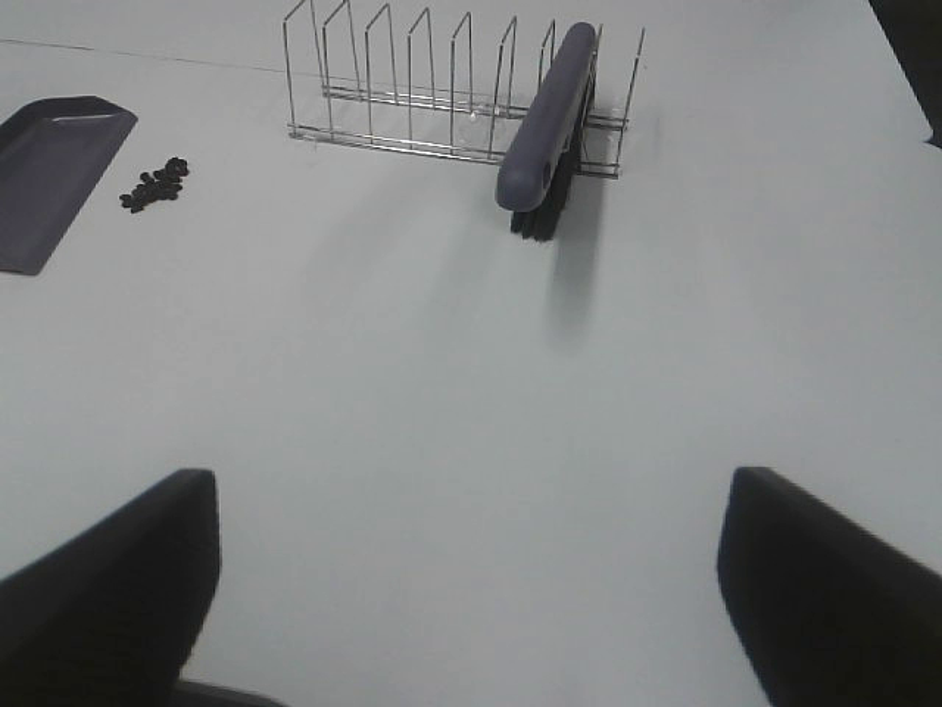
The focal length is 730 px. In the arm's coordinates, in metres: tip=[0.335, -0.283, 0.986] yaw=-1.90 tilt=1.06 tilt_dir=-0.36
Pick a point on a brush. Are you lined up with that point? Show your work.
Brush: pixel (548, 124)
Spot straight below the gripper: below the image
Offset right in the image ≈ 0.062 m
Offset up in the image ≈ 0.331 m
Image right, in the arm's axes = (cos(yaw), sin(yaw)) = (cos(-1.90), sin(-1.90)) = (-0.323, -0.946)
Image up, in the arm's axes = (-sin(yaw), cos(yaw)) = (0.946, -0.323)
Move = offset right × image right + offset up × image up = 0.062 × (-0.323, -0.946) + 0.331 × (0.946, -0.323) = (0.293, -0.166) m
Goal = tip + move = (0.335, -0.283) + (0.293, -0.166) = (0.628, -0.449) m
Distance to move = √(0.293² + (-0.166)²) = 0.337 m
Lined up (within 0.02 m)? 0.337 ≥ 0.02, so no
